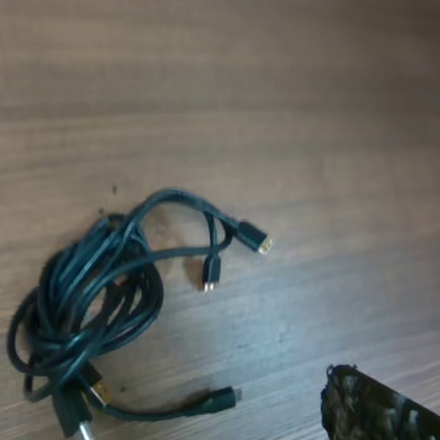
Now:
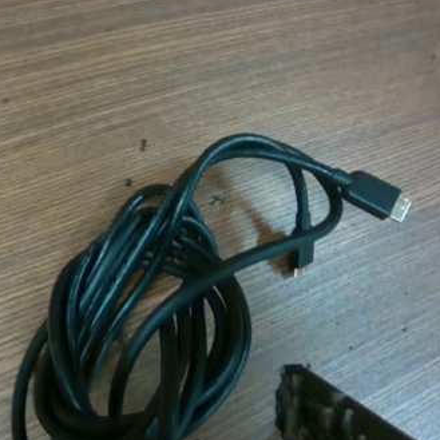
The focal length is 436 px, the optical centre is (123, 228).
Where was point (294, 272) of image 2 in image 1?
[205, 287]
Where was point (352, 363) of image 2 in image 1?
[239, 356]
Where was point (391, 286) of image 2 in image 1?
[273, 311]
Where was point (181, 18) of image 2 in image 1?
[151, 114]
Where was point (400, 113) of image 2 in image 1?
[294, 196]
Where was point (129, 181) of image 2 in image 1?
[101, 210]
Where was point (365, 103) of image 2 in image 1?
[270, 186]
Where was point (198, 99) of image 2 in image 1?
[155, 166]
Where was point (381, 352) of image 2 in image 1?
[261, 354]
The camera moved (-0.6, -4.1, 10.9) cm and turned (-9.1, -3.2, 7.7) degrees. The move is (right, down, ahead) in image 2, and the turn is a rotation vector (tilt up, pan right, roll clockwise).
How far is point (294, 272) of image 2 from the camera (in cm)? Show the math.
Match in image 1: (205, 287)
Lens distortion: small
With the camera's turn undone = (205, 287) rotated by (9.1, 3.2, -7.7) degrees = (232, 205)
Disparity in y = 205 − 272 = -67 px
Pixels from centre = 205 − 228 = -23 px
Depth = (focal length × move down − pixels from centre × move ahead) ÷ disparity = (436 × (-4.1) − (-23) × 10.9) ÷ (-67) = (-1787.6 − (-250.7)) ÷ (-67) = -1536.9 ÷ (-67) = 22.9 cm
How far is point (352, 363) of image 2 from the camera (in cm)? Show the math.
Match in image 1: (239, 356)
Lens distortion: small
With the camera's turn undone = (239, 356) rotated by (9.1, 3.2, -7.7) degrees = (273, 267)
Disparity in y = 267 − 363 = -96 px
Pixels from centre = 267 − 228 = 39 px
Depth = (focal length × move down − pixels from centre × move ahead) ÷ disparity = (436 × (-4.1) − 39 × 10.9) ÷ (-96) = (-1787.6 − 425.1) ÷ (-96) = -2212.7 ÷ (-96) = 23.0 cm
